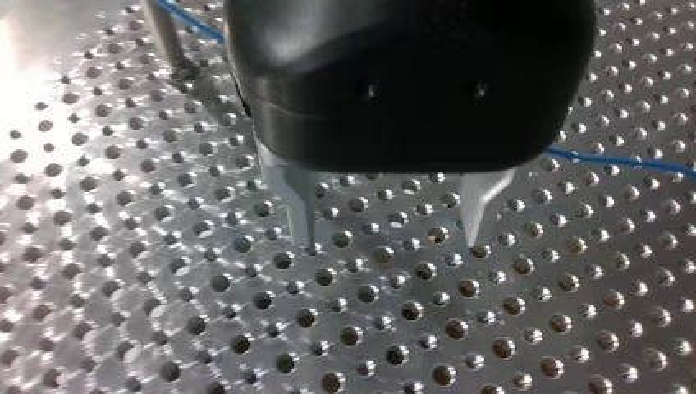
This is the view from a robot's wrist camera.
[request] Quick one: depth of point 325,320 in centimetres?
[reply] 21.1 centimeters
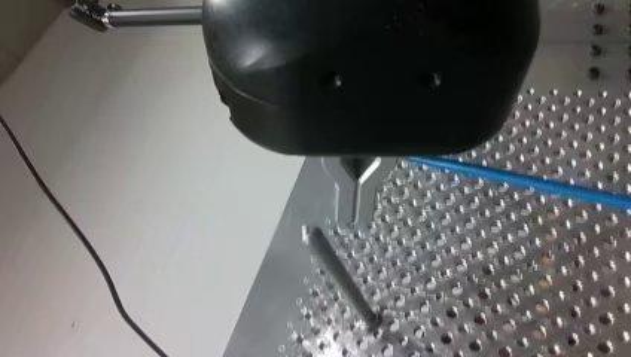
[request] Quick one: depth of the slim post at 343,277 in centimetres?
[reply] 27.8 centimeters
